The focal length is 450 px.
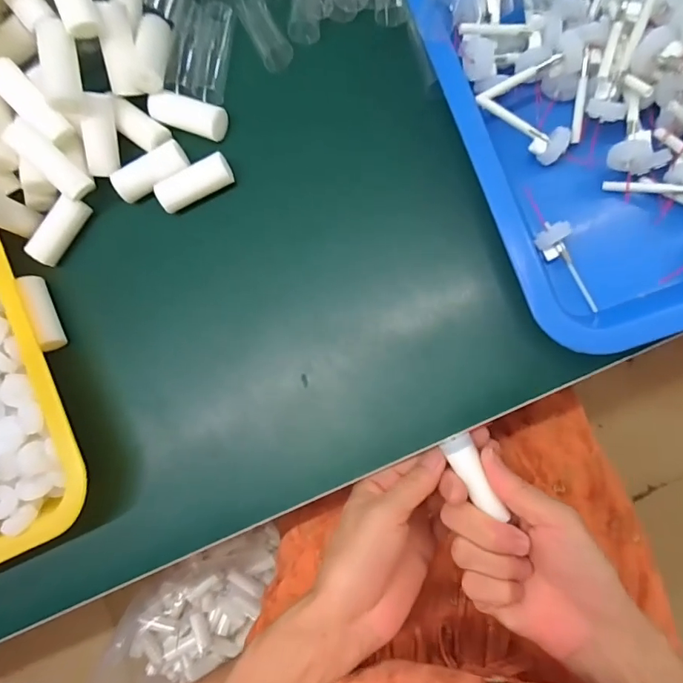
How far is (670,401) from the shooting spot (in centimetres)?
98.3

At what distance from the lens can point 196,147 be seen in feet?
1.069

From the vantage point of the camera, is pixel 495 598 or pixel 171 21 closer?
pixel 495 598

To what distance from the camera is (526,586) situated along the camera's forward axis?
262 mm

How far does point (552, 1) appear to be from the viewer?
0.271 meters

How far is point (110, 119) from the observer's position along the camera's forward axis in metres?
0.312

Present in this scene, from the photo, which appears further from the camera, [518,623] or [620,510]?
[620,510]

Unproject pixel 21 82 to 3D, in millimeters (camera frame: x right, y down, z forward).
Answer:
(-203, -164, 299)

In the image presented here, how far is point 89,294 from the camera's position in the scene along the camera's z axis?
0.334 m

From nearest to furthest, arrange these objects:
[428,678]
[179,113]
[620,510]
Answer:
1. [428,678]
2. [179,113]
3. [620,510]

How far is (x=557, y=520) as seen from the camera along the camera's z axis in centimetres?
25.2

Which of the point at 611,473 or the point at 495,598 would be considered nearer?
the point at 495,598

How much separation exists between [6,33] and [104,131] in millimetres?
74

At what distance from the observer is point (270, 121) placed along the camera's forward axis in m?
0.355

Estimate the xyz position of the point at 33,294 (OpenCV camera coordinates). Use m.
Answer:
(-0.211, -0.031, 0.318)

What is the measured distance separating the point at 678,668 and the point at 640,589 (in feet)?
0.492

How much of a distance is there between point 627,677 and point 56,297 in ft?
1.424

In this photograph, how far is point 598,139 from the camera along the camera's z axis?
262 mm

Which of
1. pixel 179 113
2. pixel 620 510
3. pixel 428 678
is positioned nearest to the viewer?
pixel 428 678

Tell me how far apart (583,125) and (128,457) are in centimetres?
37.1

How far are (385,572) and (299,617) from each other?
0.057 meters

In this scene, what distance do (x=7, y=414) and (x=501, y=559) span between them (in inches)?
12.87

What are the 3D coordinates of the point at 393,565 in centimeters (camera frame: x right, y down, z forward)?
(3.0, 12.9, 25.6)
